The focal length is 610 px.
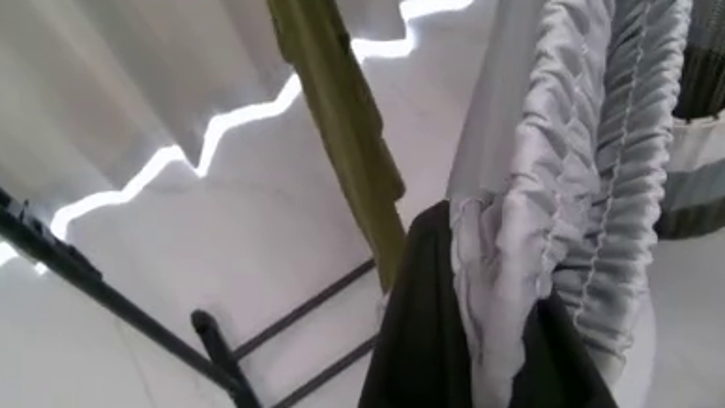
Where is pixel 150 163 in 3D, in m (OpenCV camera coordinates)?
(-0.475, -0.090, 1.410)

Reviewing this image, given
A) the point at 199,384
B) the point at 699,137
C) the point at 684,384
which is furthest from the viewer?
the point at 199,384

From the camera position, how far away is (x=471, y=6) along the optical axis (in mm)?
1557

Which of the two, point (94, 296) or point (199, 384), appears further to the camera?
point (199, 384)

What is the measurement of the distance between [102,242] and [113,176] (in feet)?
0.48

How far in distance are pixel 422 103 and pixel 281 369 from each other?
0.67 m

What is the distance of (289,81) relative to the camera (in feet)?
4.76

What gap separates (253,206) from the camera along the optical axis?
4.387 ft

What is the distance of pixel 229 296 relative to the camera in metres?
1.22

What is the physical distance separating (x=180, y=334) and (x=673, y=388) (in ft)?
2.96

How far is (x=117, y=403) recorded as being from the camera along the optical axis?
1.15 m

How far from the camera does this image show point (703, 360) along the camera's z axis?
3.140 ft

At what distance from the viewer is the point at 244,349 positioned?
1144 mm

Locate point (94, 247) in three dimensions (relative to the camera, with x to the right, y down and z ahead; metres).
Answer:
(-0.580, 0.097, 1.356)

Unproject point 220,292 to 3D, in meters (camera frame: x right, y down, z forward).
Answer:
(-0.284, 0.179, 1.232)

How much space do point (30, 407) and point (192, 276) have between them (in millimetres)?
383

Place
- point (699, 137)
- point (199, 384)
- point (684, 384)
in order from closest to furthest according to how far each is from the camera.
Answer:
1. point (699, 137)
2. point (684, 384)
3. point (199, 384)

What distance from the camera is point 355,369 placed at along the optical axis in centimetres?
107.8

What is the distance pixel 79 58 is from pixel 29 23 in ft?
0.34

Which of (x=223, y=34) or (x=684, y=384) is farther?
(x=223, y=34)

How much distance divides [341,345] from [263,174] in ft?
1.51

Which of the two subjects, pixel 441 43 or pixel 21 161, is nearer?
pixel 21 161

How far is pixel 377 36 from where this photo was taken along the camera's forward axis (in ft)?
4.94
